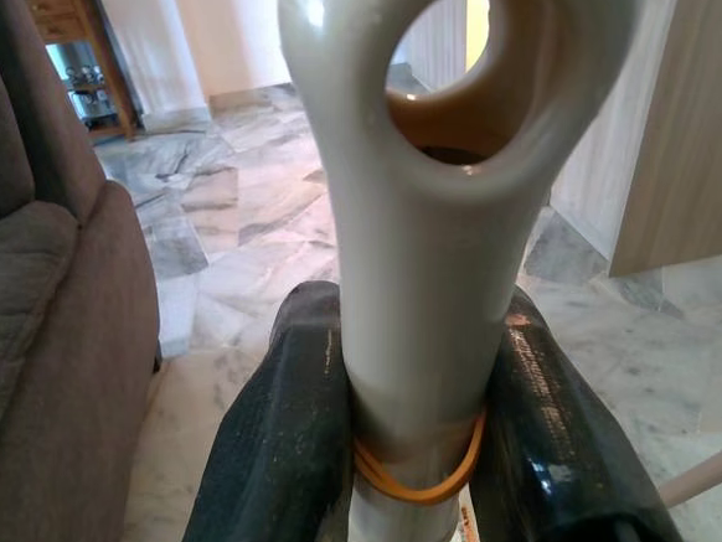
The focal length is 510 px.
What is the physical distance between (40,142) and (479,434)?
0.954 m

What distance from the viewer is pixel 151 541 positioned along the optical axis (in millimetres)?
840

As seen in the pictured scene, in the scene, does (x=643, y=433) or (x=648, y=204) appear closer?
(x=643, y=433)

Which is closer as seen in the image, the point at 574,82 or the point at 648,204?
the point at 574,82

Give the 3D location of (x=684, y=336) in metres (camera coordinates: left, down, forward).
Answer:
(-0.683, 0.139, 1.056)

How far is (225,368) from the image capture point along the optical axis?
112.3 cm

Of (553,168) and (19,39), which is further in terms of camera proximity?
(19,39)

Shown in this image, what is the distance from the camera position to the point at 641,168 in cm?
105.4

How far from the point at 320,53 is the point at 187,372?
1.160m

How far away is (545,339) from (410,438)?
25 millimetres

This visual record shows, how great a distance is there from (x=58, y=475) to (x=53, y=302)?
0.772 ft

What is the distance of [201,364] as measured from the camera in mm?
1145

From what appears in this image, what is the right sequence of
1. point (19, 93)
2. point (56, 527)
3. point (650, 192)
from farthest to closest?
1. point (650, 192)
2. point (19, 93)
3. point (56, 527)

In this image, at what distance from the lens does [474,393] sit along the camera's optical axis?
0.066 m

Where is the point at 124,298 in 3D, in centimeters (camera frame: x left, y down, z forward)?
(41.3, 4.8, 88.5)

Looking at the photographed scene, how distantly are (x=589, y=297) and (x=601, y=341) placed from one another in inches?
6.04

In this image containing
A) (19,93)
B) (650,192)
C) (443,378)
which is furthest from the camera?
(650,192)

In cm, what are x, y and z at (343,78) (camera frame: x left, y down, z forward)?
(0.2, -2.4, 6.3)

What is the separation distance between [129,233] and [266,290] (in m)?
0.446

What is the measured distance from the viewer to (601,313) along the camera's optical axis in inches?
44.79

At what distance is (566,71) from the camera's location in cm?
6.4

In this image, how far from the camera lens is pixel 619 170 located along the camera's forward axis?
1118mm

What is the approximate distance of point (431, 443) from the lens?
0.068m
